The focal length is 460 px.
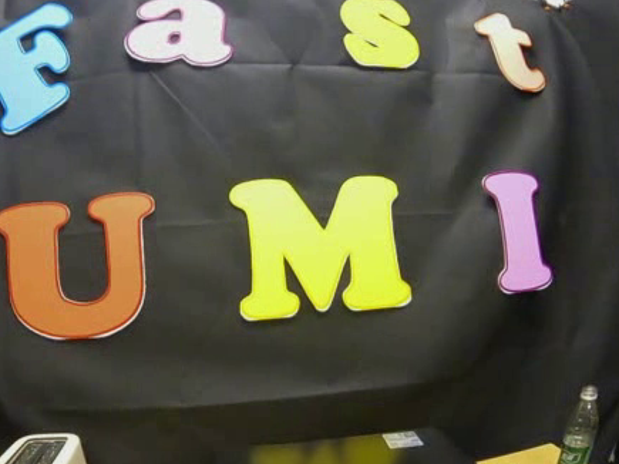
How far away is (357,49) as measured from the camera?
2.905 ft

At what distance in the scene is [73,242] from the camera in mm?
705

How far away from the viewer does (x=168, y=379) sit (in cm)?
68.6

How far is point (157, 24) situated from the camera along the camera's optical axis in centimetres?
78.4

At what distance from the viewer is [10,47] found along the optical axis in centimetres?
70.5

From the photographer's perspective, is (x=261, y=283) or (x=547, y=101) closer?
(x=261, y=283)

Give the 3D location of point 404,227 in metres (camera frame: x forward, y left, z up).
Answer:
(0.836, -0.178, 0.015)

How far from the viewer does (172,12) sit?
0.80 meters

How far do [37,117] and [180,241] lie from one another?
0.39 meters

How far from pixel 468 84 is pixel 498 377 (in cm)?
68.7

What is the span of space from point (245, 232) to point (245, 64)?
37.3 centimetres

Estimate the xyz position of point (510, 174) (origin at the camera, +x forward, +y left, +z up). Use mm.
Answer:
(890, -427, 152)

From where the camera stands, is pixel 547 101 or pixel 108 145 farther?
pixel 547 101

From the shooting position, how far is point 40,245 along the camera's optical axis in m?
0.68

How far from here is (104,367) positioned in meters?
0.67

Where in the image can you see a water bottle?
(577,440)

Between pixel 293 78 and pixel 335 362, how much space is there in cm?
59.4
